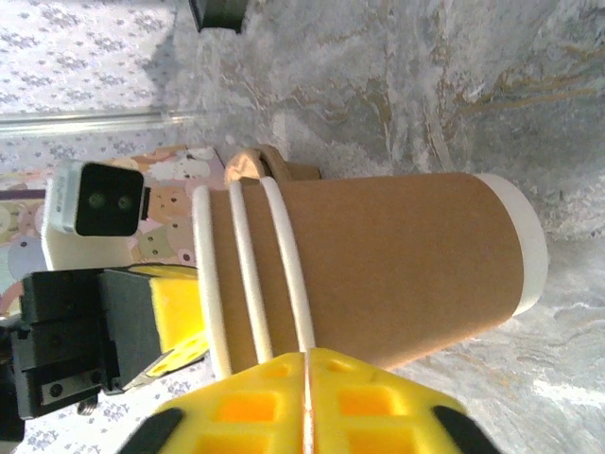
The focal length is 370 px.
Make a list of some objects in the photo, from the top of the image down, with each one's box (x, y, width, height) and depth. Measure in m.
- brown tape roll: [224, 145, 96, 41], 0.282 m
- brown cylindrical container: [211, 174, 335, 199], 0.112 m
- black plastic part: [100, 269, 62, 119], 0.177 m
- black plastic part: [10, 270, 102, 149], 0.179 m

